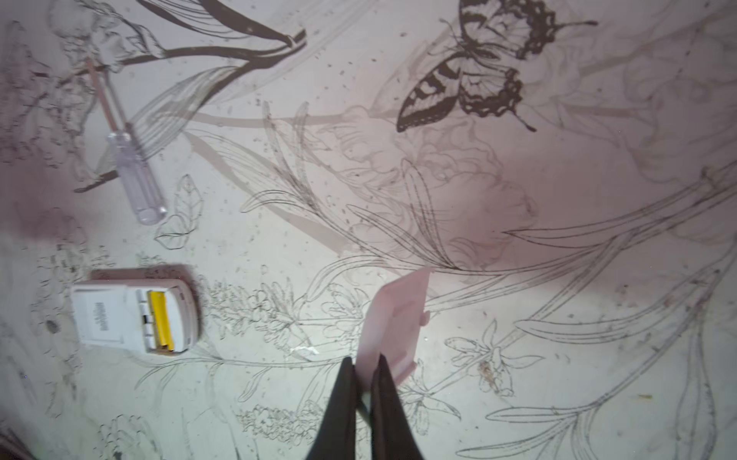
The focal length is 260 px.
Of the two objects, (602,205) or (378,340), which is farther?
(602,205)

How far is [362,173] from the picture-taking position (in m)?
0.15

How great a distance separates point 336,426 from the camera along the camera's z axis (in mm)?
64

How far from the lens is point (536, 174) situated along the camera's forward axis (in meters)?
0.12

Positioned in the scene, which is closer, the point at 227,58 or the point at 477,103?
the point at 477,103

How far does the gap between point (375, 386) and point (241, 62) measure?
19.6cm

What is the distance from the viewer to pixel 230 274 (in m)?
0.20

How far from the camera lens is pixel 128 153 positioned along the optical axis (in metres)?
0.22

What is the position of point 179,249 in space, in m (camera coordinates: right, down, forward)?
(-0.149, 0.020, 0.212)

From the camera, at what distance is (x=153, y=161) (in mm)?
211

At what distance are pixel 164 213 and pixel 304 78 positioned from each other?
157mm

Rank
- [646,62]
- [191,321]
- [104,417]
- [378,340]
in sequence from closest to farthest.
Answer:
[378,340], [646,62], [191,321], [104,417]

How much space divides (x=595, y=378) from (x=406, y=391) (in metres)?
0.10

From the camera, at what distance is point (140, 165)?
0.712 feet

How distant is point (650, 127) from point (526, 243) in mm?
65

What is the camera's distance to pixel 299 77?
0.16 m

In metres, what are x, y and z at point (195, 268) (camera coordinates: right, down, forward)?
(-0.133, 0.034, 0.208)

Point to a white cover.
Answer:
(399, 315)
